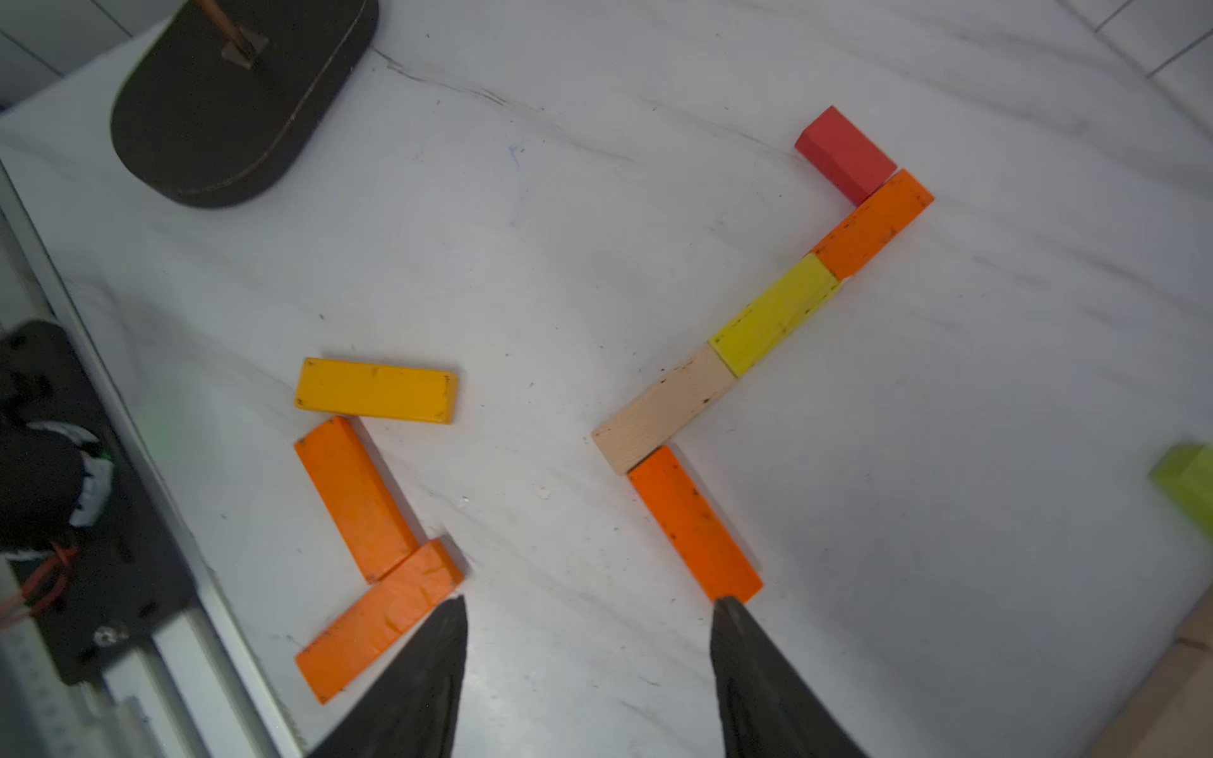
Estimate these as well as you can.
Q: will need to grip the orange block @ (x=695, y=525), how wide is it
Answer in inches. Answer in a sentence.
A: The orange block @ (x=695, y=525) is approximately 1.2 in in width.
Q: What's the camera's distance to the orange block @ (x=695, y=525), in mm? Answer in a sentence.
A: The camera sees the orange block @ (x=695, y=525) at a depth of 238 mm.
